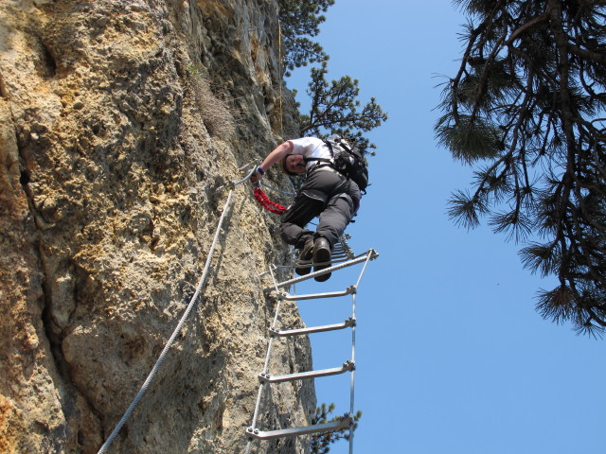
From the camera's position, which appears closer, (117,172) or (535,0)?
(117,172)

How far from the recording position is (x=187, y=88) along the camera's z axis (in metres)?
5.32

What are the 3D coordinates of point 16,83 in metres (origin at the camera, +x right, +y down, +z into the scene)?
(-1.67, -0.84, 3.84)

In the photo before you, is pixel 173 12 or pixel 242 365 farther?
pixel 173 12

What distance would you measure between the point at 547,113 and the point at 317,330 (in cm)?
391

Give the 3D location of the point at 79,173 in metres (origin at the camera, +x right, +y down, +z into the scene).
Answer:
(-1.30, -0.31, 3.83)

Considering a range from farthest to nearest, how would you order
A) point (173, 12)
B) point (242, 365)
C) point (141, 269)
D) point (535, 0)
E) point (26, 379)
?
point (535, 0) > point (173, 12) > point (242, 365) > point (141, 269) > point (26, 379)

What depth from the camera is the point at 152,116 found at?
441cm

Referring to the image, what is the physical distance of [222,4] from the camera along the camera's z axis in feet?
24.0

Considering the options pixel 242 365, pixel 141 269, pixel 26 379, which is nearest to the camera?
pixel 26 379

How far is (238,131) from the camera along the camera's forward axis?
678cm

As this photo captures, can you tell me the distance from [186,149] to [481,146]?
3701 mm

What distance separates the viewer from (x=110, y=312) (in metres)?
3.67

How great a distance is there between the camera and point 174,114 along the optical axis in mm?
4598

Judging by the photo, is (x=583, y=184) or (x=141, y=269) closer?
(x=141, y=269)

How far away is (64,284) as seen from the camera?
3607 mm

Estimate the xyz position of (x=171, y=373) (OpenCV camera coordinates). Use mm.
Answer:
(-795, 887, 3998)

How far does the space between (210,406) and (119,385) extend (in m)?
0.78

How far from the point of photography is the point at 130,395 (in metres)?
3.70

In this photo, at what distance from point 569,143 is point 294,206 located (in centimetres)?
281

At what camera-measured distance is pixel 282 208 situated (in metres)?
6.32

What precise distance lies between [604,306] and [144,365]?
194 inches

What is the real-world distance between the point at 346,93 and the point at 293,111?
4223 millimetres
